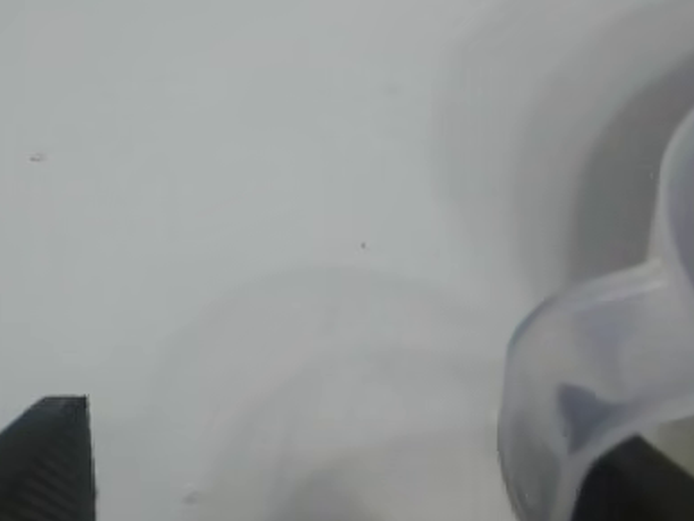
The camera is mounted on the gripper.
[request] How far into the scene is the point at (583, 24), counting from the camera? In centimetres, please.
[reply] 28.3 centimetres from the camera.
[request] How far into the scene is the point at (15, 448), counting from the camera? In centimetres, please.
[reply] 10.1 centimetres from the camera.
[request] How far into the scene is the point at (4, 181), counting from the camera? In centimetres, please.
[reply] 24.9 centimetres from the camera.
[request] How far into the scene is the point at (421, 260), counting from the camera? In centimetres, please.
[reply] 22.0 centimetres from the camera.
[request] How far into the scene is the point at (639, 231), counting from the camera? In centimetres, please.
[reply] 22.1 centimetres from the camera.
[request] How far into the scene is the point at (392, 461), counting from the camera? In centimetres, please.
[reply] 18.4 centimetres from the camera.
